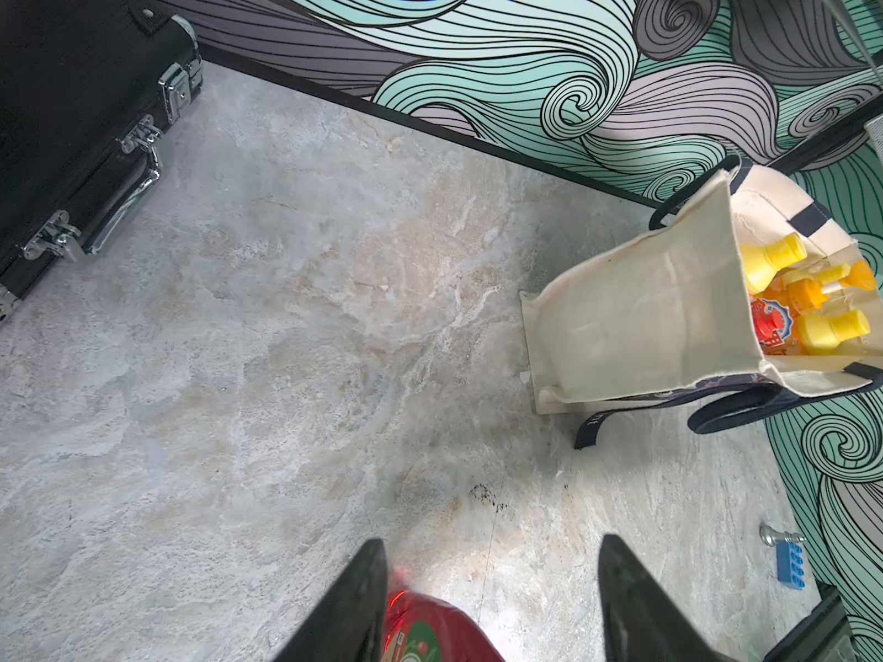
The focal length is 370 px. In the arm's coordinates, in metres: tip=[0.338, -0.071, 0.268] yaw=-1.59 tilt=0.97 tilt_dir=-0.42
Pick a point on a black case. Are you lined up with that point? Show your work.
Black case: at (81, 70)
Going straight down, the gripper lands at: (333, 518)
Error right in the picture ~ -0.216 m
Error up in the picture ~ 0.269 m
Picture right, in the arm's axes = (cos(yaw), sin(yaw)) = (cos(-1.59), sin(-1.59)) = (-0.019, -1.000)
Picture up, in the arm's axes = (-sin(yaw), cos(yaw)) = (1.000, -0.019)
Move = error right * picture right + error up * picture up = -0.216 * (-0.019, -1.000) + 0.269 * (1.000, -0.019) = (0.273, 0.211) m
Target = tip + move = (0.338, -0.071) + (0.273, 0.211) = (0.611, 0.140) m
Length of the move = sqrt(0.273**2 + 0.211**2) = 0.345 m
Lined up (within 0.02 m)? 0.345 >= 0.02, so no
